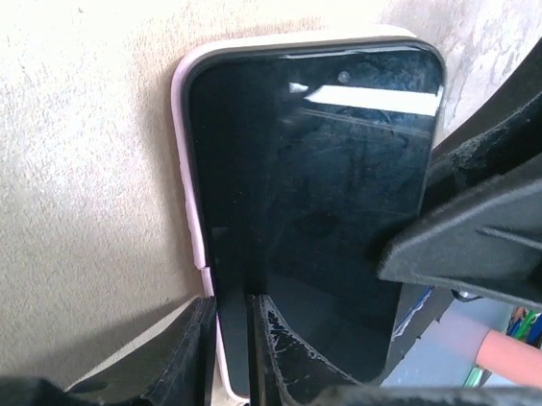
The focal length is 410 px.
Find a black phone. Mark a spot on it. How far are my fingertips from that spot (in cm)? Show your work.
Where the fingertips would meet: pixel (233, 304), depth ~ 14.8 cm
Black phone: pixel (309, 115), depth ~ 11.2 cm
Forward = object depth - fingertip depth = 11.2 - 14.8 = -3.6 cm
Right of the fingertips ~ 2.3 cm
Down from the fingertips ~ -5.7 cm
Total distance = sqrt(forward**2 + right**2 + down**2) = sqrt((-3.6)**2 + 2.3**2 + (-5.7)**2) = 7.1 cm
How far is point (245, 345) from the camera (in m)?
0.155
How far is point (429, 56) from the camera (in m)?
0.108
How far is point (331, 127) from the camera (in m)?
0.114
